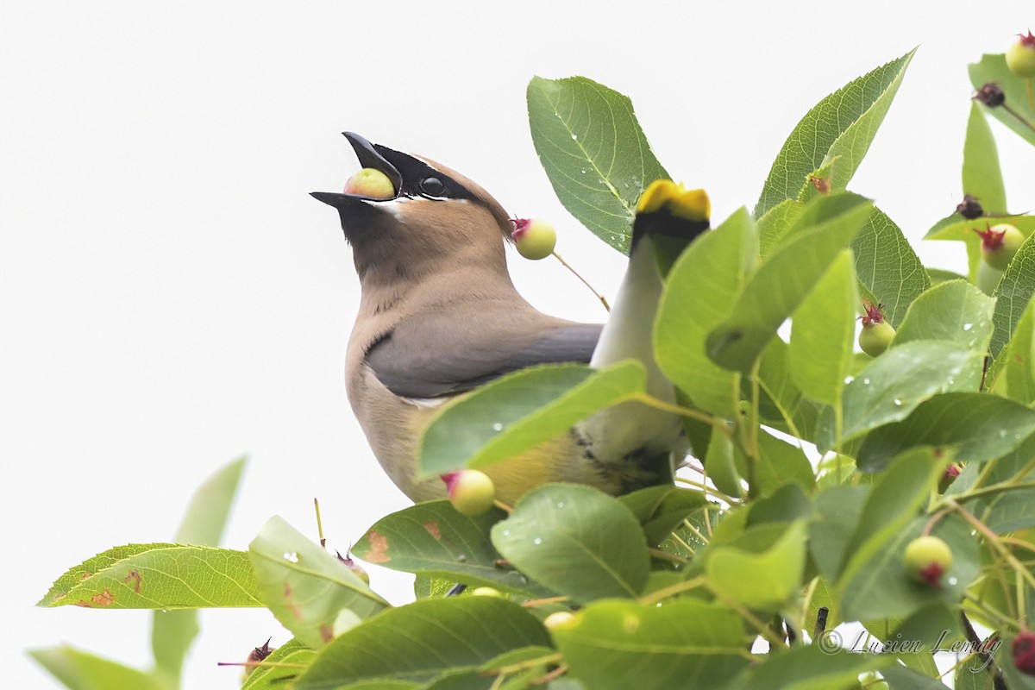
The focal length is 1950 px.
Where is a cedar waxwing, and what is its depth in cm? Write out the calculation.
Pixel: (492, 328)
Opposite edges: (312, 195), (679, 436)
Size in the image = sqrt((679 - 312)^2 + (436 - 195)^2) = 439 px
True size ≈ 8.8 cm
Depth = focal length * true size / size in the image = 1950 * 8.8 / 439 = 39.1 cm
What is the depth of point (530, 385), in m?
0.242
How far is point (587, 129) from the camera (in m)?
0.334
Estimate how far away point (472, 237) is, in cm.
44.1
